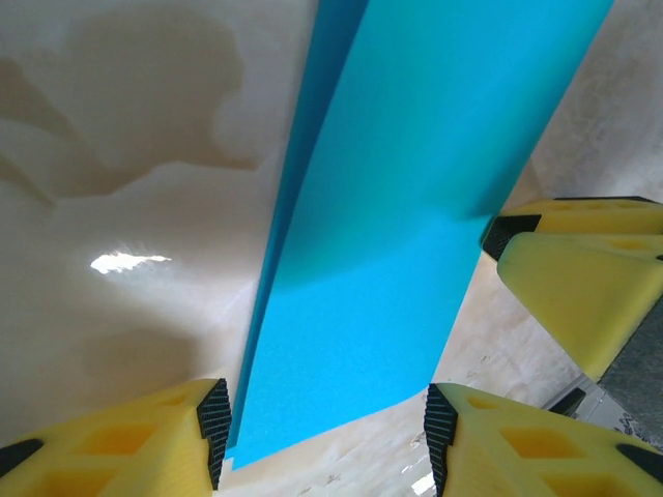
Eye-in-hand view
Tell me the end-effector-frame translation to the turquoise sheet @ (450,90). right 3.0 cm, then up 6.4 cm, then forward 3.8 cm
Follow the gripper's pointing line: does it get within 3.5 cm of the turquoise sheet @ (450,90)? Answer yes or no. no
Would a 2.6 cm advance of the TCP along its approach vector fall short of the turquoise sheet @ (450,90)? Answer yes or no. yes
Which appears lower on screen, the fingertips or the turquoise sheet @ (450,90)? the fingertips
